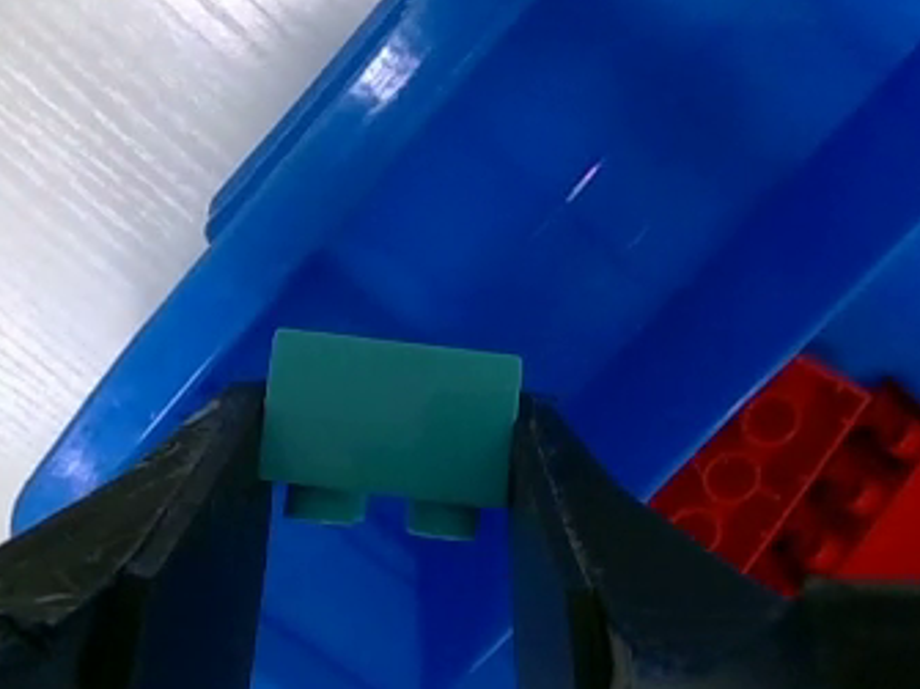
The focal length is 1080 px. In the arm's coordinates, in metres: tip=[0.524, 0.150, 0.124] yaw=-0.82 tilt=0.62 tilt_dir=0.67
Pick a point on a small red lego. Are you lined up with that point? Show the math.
Small red lego: pixel (830, 479)
Going straight down, the gripper lands at: (387, 418)
Gap right in the picture: about 0.098 m
Gap up in the picture: about -0.043 m
Picture right, in the arm's axes = (cos(yaw), sin(yaw)) = (cos(-0.82), sin(-0.82)) = (0.682, -0.731)
Picture up, in the arm's axes = (-sin(yaw), cos(yaw)) = (0.731, 0.682)
Move = gap right * picture right + gap up * picture up = 0.098 * (0.682, -0.731) + (-0.043) * (0.731, 0.682) = (0.035, -0.101) m
Goal = tip + move = (0.524, 0.150) + (0.035, -0.101) = (0.559, 0.049) m
Distance to move = sqrt(0.035^2 + (-0.101)^2) = 0.107 m
Lined up (within 0.02 m)? 0.107 >= 0.02, so no
